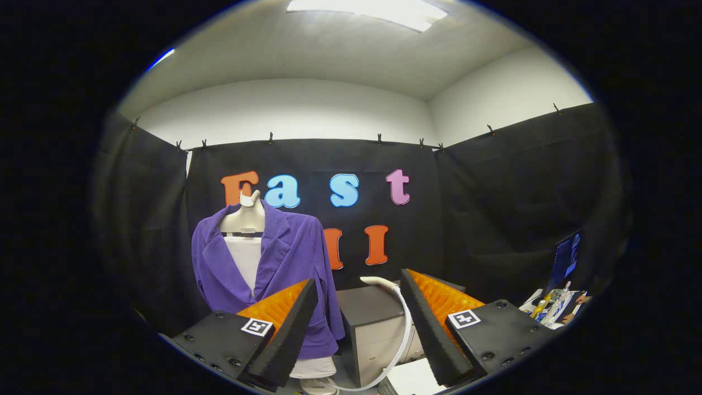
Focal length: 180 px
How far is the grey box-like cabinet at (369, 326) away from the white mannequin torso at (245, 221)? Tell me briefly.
Approximately 0.57m.

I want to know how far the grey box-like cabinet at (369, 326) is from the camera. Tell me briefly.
About 0.46m.

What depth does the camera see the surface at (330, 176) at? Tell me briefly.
It's about 1.27m away.

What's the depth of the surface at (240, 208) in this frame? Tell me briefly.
0.50m.

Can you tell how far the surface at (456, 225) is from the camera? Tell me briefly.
It's about 1.31m away.

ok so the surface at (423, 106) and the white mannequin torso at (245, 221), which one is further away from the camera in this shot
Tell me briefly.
Farther: the surface at (423, 106)

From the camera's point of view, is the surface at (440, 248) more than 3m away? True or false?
False.

